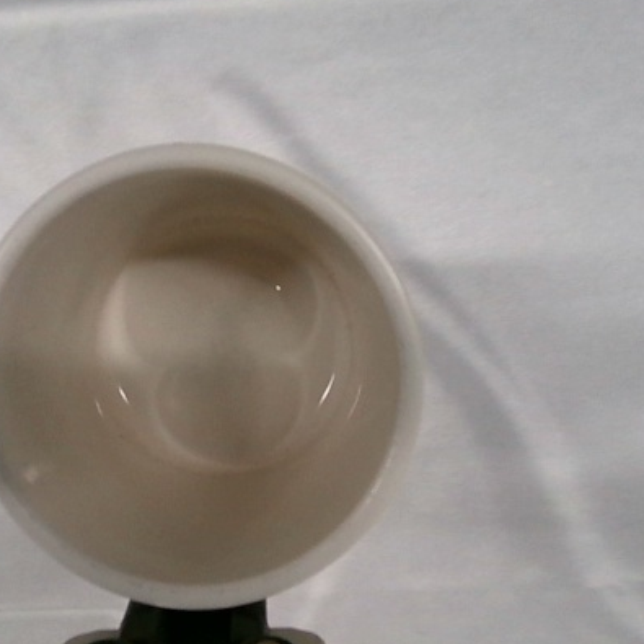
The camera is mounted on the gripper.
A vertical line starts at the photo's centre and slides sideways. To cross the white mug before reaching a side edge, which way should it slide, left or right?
left
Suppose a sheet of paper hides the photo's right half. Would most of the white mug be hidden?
no
